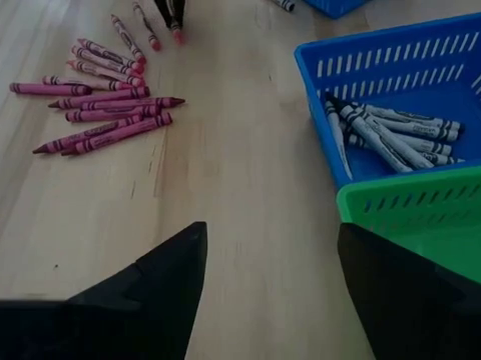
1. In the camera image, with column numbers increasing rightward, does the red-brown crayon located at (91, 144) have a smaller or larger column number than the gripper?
smaller
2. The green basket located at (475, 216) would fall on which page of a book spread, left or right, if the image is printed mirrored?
left
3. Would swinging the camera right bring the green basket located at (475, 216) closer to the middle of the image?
yes
